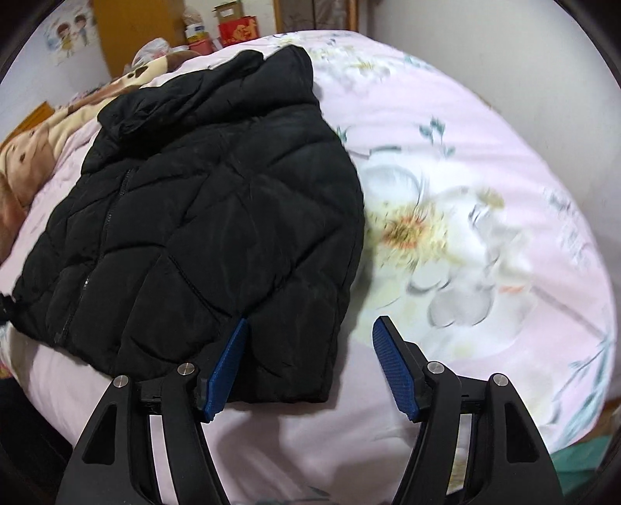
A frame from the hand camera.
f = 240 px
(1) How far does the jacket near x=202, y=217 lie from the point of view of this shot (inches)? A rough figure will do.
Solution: 6 in
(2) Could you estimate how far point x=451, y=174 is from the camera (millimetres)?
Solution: 187 mm
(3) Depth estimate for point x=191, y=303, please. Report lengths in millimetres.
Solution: 127 mm
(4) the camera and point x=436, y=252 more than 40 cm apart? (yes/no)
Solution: no
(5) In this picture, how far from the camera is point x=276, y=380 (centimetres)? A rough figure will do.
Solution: 11 cm
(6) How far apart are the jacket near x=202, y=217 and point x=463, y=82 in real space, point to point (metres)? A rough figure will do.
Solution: 0.50 m
